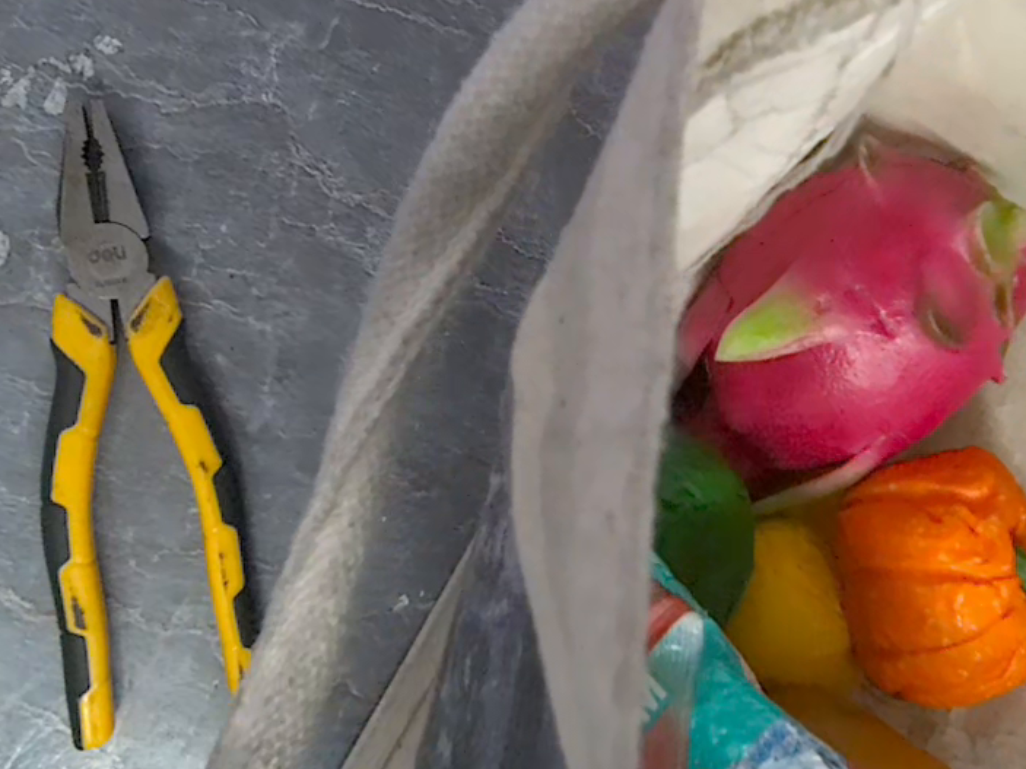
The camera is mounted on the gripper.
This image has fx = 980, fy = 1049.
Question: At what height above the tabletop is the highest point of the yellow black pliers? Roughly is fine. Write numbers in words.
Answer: Two centimetres

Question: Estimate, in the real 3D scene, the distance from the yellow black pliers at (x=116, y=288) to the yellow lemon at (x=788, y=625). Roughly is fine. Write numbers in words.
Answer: Twenty-two centimetres

